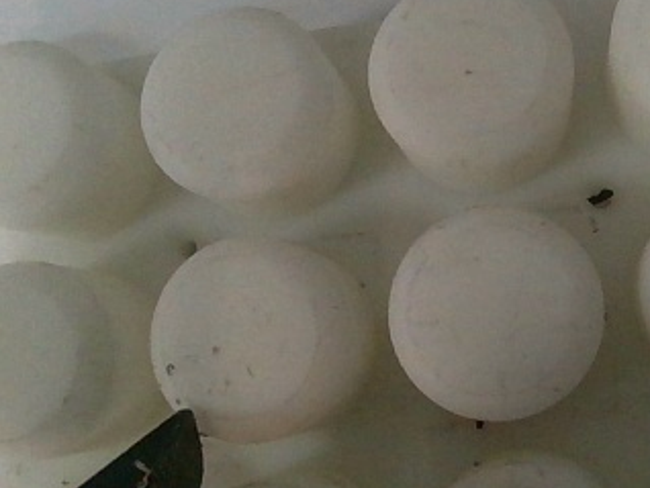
[request] Tell me the distance from the viewpoint to the surface at (440, 327). Give it in mm.
[reply] 92
[request] Estimate the distance from the camera to the surface at (393, 303). Give it in mm.
[reply] 95
[request] Please determine how far apart the surface at (262, 78) and the surface at (309, 127) are. Give it in mm.
[reply] 9
[request] Along the viewing direction, how far away is the surface at (168, 162) in mm?
[reply] 108
[request] What's the camera's distance to the surface at (548, 317) in mm?
[reply] 89
[request] Work out how far the surface at (309, 127) is from the camera's viewpoint. Give it in mm.
[reply] 104
[request] how far apart the surface at (103, 278) and the surface at (440, 327)
Give it in mm.
[reply] 49
